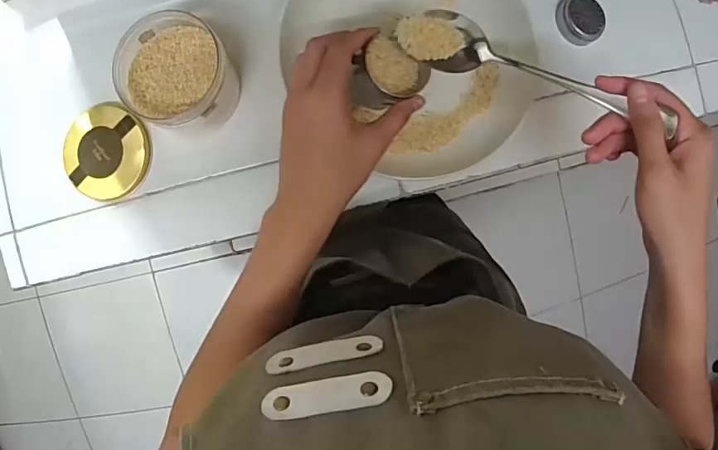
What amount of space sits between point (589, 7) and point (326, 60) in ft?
0.984

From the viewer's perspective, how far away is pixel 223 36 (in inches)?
17.49

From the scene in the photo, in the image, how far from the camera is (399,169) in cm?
45.9

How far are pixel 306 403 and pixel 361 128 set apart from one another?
0.633ft

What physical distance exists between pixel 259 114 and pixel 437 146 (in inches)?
6.48

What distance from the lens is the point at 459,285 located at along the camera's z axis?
0.449m

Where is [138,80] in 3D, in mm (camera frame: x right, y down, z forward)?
(-180, -115, 374)

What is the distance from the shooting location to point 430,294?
1.466 feet

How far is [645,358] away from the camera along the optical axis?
333 millimetres

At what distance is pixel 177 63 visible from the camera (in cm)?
37.9

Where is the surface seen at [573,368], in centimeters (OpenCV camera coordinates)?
(11.0, 7.6, 23.9)

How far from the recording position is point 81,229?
450 millimetres

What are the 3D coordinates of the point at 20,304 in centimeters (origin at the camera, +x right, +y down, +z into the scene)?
(-101.5, 26.0, 127.4)

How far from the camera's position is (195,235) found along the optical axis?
0.459 m

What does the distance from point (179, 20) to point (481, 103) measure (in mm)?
281

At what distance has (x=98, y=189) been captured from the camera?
1.437ft
